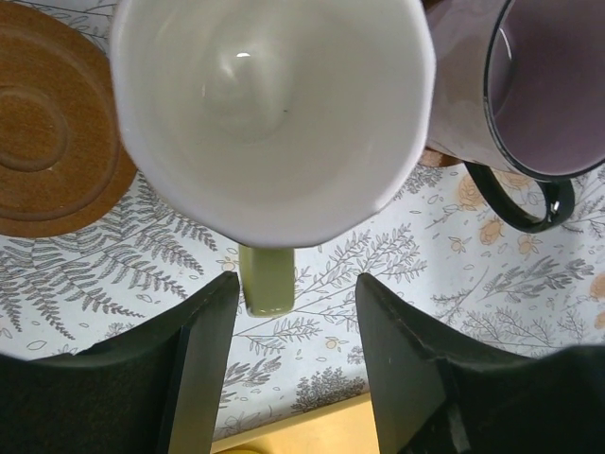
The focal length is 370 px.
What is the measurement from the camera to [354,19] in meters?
0.096

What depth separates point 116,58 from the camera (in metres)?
0.081

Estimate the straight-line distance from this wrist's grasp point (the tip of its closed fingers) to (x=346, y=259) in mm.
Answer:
108

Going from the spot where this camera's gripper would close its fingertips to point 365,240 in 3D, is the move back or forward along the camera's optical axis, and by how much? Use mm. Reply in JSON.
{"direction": "forward", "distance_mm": 101}

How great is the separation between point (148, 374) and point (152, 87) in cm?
6.6

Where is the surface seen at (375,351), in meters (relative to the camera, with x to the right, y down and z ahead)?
(0.022, 0.036, 0.112)

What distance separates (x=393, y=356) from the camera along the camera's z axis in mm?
91

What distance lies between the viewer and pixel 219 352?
4.72 inches

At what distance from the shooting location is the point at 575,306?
323 mm

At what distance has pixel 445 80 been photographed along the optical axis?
0.158 meters

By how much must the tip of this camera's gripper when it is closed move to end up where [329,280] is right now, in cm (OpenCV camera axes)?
(2.1, 1.5, 10.5)

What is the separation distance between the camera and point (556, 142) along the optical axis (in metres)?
0.171

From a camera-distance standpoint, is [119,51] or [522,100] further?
[522,100]

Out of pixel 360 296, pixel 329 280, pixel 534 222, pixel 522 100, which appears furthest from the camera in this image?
pixel 329 280

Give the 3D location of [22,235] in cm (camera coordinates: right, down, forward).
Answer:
(-14.8, 0.2, 19.0)

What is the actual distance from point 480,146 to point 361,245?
114mm

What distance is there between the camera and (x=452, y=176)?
25.1cm

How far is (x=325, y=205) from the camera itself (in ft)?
0.350

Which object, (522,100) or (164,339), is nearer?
(164,339)

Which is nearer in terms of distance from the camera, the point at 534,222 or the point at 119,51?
the point at 119,51

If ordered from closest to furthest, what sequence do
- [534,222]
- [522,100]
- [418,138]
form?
[418,138]
[534,222]
[522,100]

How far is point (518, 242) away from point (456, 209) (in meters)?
0.068

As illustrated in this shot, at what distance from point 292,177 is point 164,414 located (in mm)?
70

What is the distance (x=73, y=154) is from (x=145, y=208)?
4.4 cm

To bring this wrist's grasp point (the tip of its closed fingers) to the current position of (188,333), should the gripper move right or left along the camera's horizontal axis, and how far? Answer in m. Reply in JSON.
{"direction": "left", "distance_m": 0.024}

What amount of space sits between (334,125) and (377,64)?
0.86 inches

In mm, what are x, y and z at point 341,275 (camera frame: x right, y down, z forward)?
(26, 30, 255)
